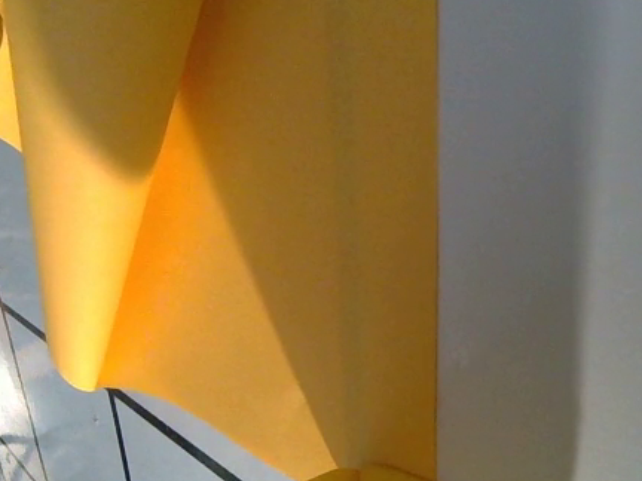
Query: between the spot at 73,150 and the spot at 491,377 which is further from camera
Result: The spot at 73,150.
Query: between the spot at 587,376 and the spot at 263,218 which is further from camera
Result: The spot at 263,218.
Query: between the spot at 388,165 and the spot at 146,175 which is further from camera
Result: The spot at 146,175.
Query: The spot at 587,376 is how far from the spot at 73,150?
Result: 7.9 cm.
